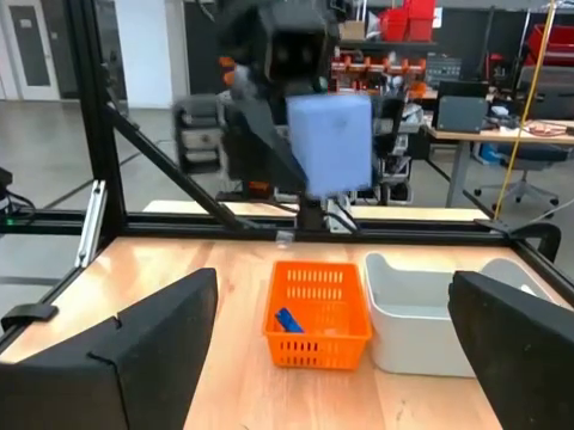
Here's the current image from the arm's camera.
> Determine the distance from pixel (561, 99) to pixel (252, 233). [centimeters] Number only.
315.6
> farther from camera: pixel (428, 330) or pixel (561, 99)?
pixel (561, 99)
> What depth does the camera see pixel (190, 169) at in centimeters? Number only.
28.6
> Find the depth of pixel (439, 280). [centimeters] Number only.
50.5
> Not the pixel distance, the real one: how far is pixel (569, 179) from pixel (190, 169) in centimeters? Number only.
435.6
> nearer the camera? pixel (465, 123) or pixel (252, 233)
pixel (252, 233)
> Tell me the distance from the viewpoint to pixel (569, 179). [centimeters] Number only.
361.2
